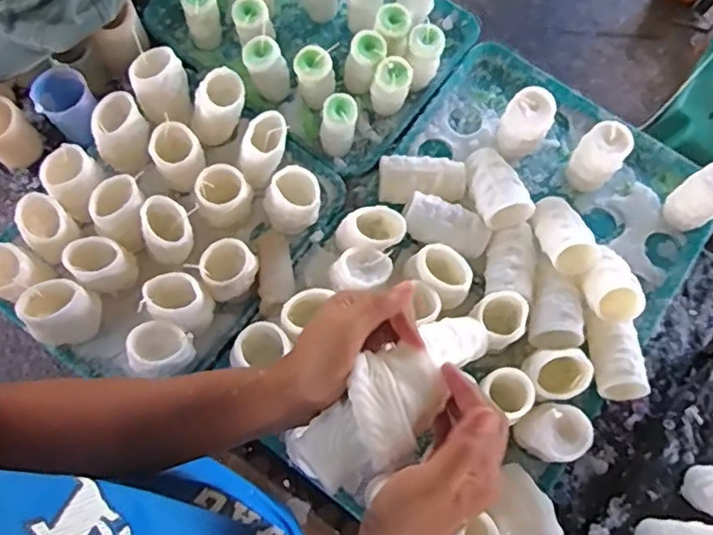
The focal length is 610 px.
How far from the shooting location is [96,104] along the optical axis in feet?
2.636

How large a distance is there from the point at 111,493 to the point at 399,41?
70.1 centimetres

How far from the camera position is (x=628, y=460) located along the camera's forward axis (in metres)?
0.798

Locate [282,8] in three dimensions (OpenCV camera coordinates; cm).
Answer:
(-11.7, -40.9, 96.6)

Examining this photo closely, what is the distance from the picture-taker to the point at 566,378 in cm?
73.9

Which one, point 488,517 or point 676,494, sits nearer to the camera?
point 488,517

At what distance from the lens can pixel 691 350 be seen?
858mm

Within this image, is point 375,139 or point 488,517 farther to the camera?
point 375,139

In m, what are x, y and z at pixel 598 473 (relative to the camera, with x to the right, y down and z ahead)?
(0.311, 0.267, 0.806)

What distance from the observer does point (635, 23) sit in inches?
71.13

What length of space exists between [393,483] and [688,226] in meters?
0.680

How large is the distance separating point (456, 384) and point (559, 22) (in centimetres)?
162.8

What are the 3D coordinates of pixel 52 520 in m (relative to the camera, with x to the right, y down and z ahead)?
(-0.157, 0.131, 0.310)

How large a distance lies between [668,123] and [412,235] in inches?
32.08

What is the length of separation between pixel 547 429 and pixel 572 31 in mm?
1404

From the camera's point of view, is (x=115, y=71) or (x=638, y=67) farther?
(x=638, y=67)

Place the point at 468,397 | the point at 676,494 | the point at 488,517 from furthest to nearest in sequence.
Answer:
the point at 676,494 > the point at 488,517 > the point at 468,397

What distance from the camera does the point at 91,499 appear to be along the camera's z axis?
354 mm

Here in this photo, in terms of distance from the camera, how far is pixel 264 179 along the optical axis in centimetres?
84.9

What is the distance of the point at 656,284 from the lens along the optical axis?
2.887 ft

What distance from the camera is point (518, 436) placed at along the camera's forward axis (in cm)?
76.4

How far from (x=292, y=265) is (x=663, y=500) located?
21.55 inches

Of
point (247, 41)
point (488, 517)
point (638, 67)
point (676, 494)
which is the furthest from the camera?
point (638, 67)
